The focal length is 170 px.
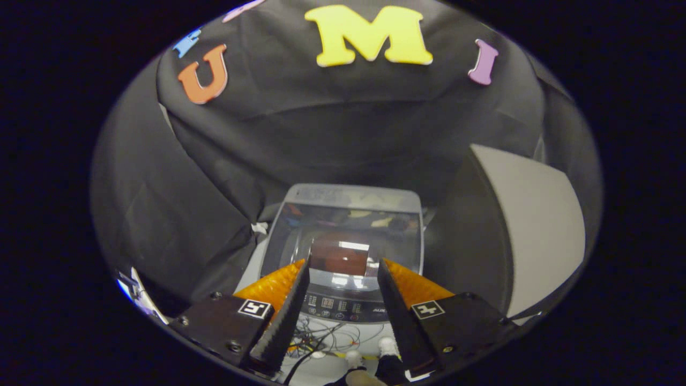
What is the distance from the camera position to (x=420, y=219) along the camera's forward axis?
36.1 centimetres

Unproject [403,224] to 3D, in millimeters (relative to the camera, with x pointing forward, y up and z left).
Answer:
(368, -76, -124)

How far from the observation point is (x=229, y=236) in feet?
3.054

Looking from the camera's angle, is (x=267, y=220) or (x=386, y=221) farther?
(x=267, y=220)

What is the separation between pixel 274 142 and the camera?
676 millimetres

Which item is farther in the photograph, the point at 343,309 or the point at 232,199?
the point at 232,199

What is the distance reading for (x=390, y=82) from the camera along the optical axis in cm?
42.9

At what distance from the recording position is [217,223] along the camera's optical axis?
82.2 cm

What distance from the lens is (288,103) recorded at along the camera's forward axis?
513mm

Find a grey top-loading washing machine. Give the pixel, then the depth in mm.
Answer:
(351,194), 438 mm

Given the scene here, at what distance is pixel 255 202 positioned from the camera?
3.343ft

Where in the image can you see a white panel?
[530,225]

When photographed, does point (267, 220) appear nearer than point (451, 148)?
No

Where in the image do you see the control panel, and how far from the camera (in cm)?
(343, 306), 26.9 cm

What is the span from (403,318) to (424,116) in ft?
2.246

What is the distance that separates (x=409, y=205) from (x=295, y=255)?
1.024 ft

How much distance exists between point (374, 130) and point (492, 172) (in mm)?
507

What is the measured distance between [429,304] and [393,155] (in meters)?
0.736

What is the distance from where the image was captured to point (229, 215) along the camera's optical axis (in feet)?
2.932

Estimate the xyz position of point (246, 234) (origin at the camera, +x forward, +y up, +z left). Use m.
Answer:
(1.061, -0.321, 0.734)
